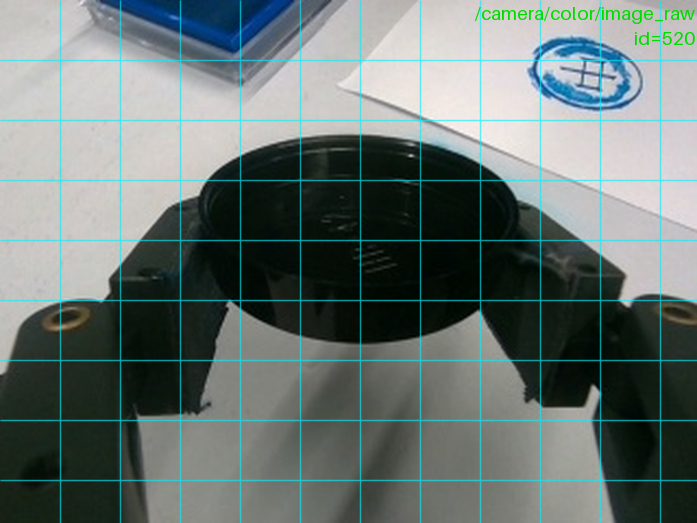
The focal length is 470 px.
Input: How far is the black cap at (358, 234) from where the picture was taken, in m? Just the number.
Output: 0.089
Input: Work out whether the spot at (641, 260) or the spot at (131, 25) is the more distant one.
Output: spot at (131, 25)
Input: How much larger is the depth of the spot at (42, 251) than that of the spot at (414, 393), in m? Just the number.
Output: 0.023
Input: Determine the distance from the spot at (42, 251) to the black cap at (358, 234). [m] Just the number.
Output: 0.119
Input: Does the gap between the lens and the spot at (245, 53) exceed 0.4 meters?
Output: No.
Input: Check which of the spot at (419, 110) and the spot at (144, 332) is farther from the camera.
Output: spot at (419, 110)
